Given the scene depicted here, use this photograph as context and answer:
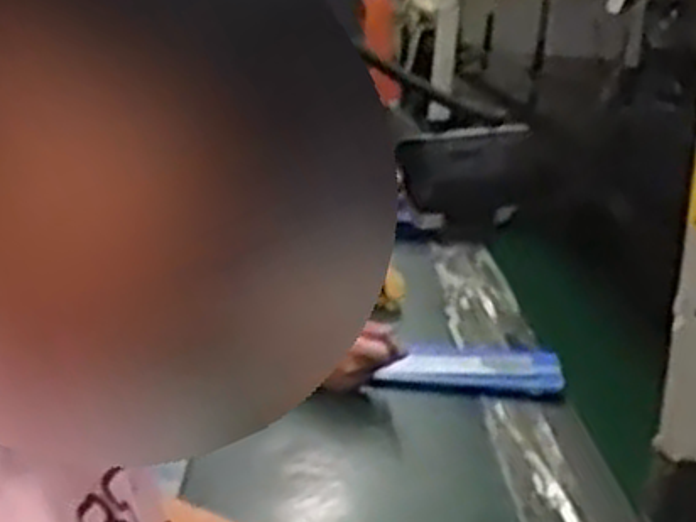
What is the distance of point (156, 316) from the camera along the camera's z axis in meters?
0.64

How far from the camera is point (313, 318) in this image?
0.69 meters

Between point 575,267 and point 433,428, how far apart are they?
1208mm

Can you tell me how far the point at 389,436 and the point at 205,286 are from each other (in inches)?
24.31

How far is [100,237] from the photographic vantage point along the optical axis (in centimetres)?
58.2

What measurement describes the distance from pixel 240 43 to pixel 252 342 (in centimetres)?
20.3

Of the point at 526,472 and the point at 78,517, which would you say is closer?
the point at 78,517

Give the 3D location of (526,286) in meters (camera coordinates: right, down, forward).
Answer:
(0.320, 0.046, 2.389)

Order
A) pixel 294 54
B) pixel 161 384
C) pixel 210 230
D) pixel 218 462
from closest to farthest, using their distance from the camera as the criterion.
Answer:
pixel 294 54 < pixel 210 230 < pixel 161 384 < pixel 218 462

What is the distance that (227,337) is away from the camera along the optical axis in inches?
26.38

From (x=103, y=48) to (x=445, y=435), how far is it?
0.78 metres

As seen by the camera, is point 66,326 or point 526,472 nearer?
point 66,326

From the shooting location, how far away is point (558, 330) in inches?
94.07

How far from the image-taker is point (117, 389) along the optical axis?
660mm

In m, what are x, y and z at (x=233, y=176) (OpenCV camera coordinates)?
(-0.052, -0.039, 0.590)

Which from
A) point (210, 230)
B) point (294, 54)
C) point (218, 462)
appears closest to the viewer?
point (294, 54)

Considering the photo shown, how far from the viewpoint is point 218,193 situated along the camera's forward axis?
1.942 ft

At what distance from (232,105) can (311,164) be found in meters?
0.07

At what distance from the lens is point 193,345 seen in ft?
2.17

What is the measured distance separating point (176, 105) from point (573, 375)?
1936 millimetres

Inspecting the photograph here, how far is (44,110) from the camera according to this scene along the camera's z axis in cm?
51.2

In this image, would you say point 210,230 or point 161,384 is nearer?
point 210,230

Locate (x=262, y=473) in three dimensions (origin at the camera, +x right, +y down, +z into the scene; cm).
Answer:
(-7.1, 17.6, 106.8)
